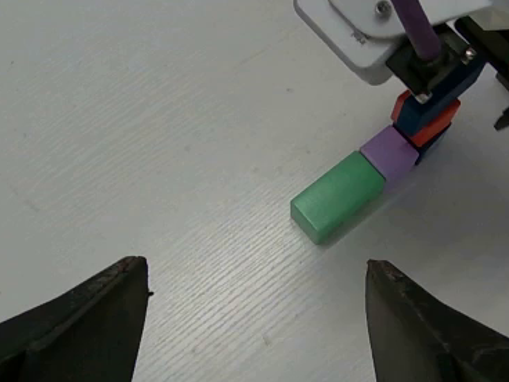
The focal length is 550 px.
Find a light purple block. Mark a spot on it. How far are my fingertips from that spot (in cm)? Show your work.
Where the fingertips would meet: pixel (253, 271), depth ~ 14.9 cm
Light purple block: pixel (386, 150), depth ~ 36.8 cm
Ahead = object depth - fingertip depth = 36.8 - 14.9 = 21.9 cm
Right of the fingertips ~ 8.2 cm
Down from the fingertips ~ -5.7 cm
Straight-line distance = sqrt(ahead**2 + right**2 + down**2) = sqrt(21.9**2 + 8.2**2 + (-5.7)**2) = 24.1 cm
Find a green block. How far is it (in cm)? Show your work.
Location: (353, 183)
Edge pixels: (300, 227), (372, 166)
Size in pixels = sqrt((372 - 300)**2 + (227 - 166)**2) = 94 px
Real size ~ 6.3 cm
Depth = focal length * real size / size in pixels = 550 * 6.3 / 94 = 36.9 cm
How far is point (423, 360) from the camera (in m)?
0.089
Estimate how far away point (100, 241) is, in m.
0.387
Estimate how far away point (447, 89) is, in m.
0.316
